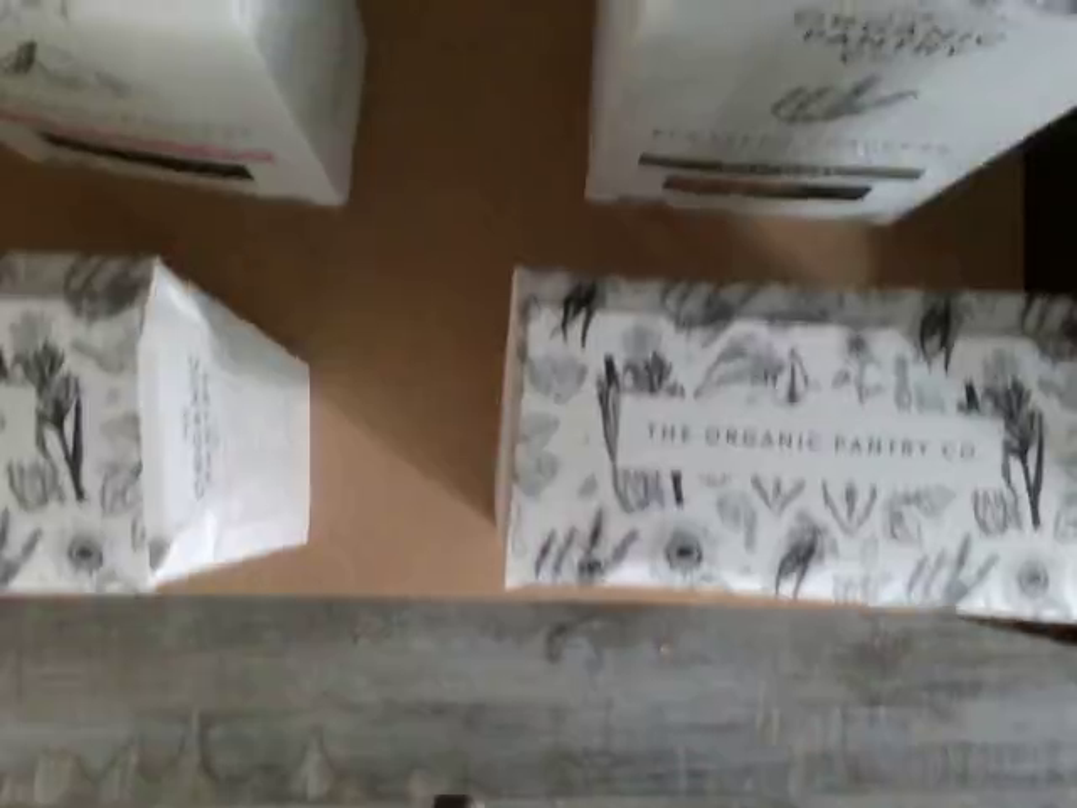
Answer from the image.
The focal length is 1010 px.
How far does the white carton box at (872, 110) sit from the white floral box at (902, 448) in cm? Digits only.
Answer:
12.6
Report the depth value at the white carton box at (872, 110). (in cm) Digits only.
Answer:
28.6
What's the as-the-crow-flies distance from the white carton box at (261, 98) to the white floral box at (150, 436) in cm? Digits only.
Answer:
12.0
